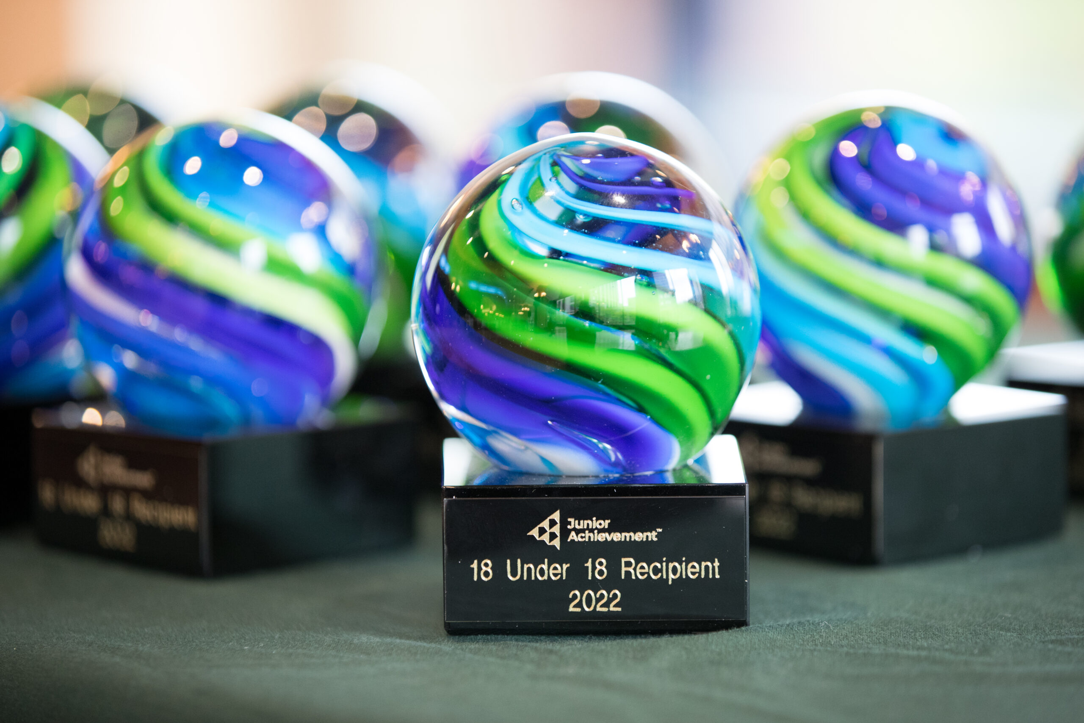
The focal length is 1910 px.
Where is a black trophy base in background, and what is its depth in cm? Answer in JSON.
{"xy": [221, 492], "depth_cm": 52.3}
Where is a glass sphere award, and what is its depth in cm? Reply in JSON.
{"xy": [591, 389], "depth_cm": 44.1}
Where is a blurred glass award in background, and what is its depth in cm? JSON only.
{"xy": [223, 358], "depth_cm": 51.9}
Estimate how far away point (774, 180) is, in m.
0.54
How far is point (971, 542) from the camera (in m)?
0.54
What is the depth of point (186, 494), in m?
0.52
